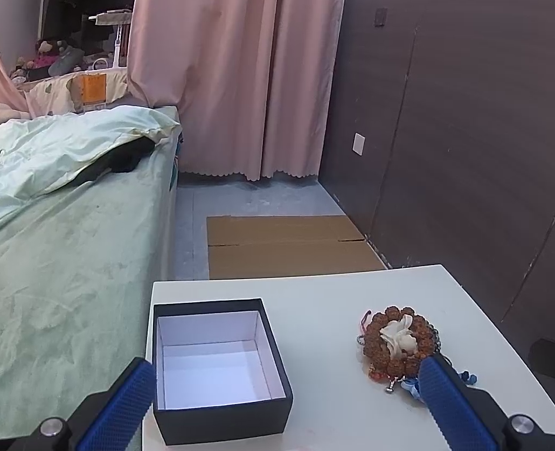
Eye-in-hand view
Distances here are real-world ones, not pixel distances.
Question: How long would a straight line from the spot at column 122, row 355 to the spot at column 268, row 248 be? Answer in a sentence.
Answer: That's roughly 104.2 cm.

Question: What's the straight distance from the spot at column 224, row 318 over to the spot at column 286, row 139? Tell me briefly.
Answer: Roughly 158.9 cm in a straight line.

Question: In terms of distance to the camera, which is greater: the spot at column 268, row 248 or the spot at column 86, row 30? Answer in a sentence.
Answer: The spot at column 86, row 30 lies farther out.

